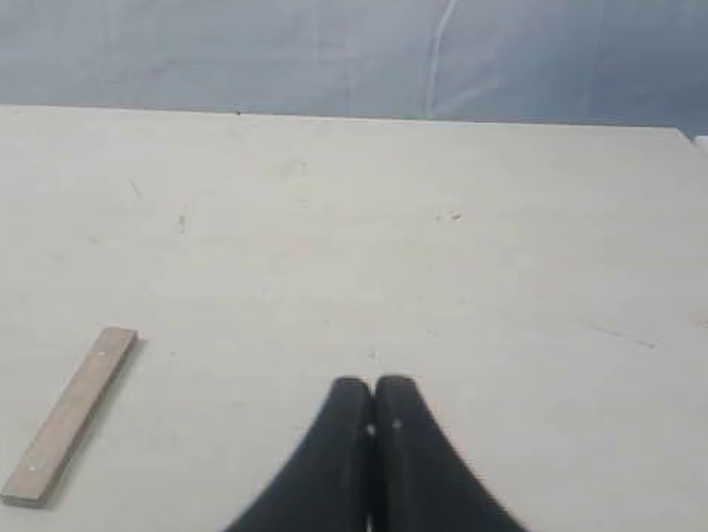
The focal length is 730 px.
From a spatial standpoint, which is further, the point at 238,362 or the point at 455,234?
the point at 455,234

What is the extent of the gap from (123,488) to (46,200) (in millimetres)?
270

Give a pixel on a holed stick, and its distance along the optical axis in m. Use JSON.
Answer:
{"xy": [70, 417], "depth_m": 0.360}

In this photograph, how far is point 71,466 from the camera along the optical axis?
338 millimetres

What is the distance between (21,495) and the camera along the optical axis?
323mm

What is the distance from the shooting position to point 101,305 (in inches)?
17.04

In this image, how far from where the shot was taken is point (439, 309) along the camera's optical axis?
44.5 centimetres

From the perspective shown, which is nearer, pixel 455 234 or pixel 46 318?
pixel 46 318

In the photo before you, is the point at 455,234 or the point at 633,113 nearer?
the point at 455,234

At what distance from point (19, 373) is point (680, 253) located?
42.7 centimetres

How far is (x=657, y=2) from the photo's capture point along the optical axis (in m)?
0.727

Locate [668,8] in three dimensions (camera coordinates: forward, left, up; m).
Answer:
(0.729, -0.321, 0.263)

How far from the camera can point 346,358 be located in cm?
40.4

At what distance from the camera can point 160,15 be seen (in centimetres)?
76.1

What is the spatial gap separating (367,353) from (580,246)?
0.646 feet

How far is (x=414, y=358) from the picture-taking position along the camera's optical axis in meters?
0.407

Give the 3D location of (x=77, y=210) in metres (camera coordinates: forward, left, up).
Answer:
(0.516, 0.192, 0.039)

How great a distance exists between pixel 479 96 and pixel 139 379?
0.534 meters
